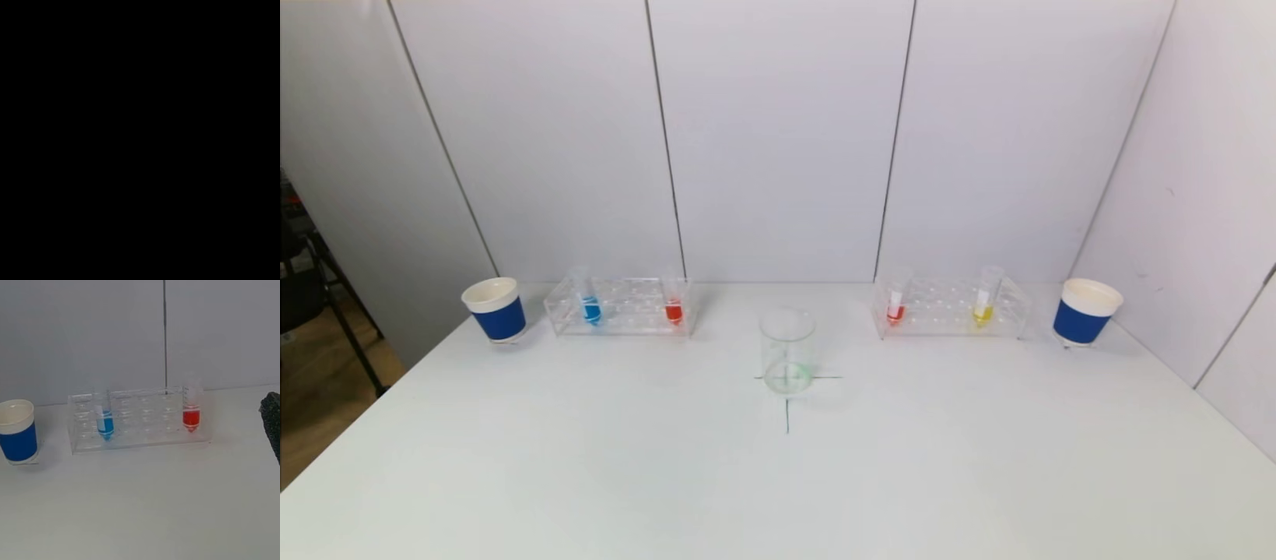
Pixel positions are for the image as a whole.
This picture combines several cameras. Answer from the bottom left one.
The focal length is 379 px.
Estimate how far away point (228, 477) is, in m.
0.576
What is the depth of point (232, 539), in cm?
48.1
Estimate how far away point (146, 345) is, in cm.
74.9
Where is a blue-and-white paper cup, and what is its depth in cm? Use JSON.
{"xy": [15, 432], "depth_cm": 62.5}
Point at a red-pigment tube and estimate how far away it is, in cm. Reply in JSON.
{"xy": [191, 416], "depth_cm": 63.1}
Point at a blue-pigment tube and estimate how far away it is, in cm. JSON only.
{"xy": [104, 423], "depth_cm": 66.3}
